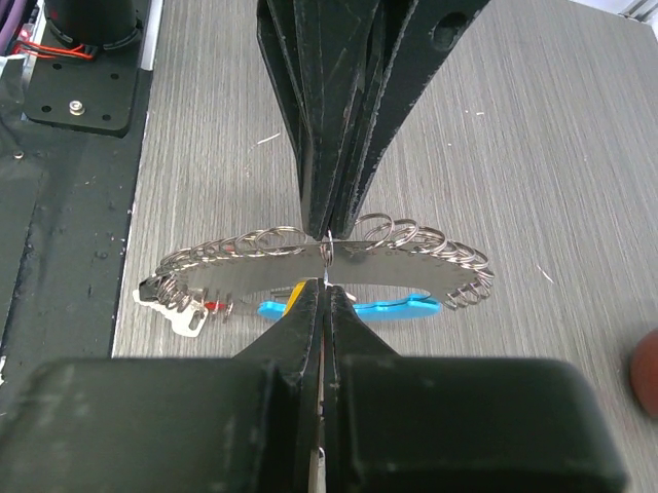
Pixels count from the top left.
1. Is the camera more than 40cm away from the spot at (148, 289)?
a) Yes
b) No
b
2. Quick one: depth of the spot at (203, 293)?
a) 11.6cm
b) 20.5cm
b
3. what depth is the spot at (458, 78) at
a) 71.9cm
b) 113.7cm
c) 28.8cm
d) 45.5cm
d
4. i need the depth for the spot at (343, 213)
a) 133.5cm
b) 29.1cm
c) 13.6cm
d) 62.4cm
c
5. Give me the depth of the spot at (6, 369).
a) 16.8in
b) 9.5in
b
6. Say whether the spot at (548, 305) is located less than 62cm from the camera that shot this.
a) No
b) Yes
b
